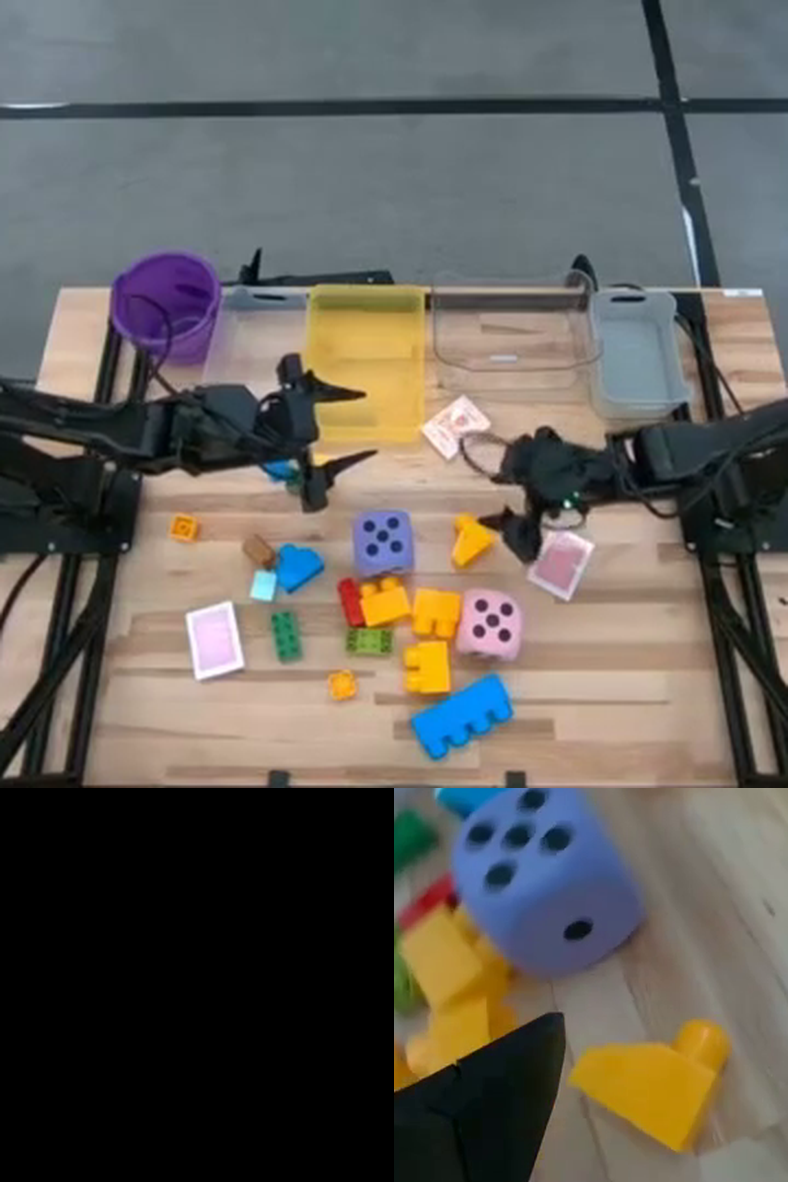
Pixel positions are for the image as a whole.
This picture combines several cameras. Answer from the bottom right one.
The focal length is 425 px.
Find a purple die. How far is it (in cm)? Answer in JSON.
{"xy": [540, 874], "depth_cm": 19.6}
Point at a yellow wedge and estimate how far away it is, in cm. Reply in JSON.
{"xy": [652, 1077], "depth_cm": 19.5}
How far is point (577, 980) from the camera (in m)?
0.259
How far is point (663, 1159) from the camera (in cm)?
20.8
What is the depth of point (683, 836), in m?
0.281
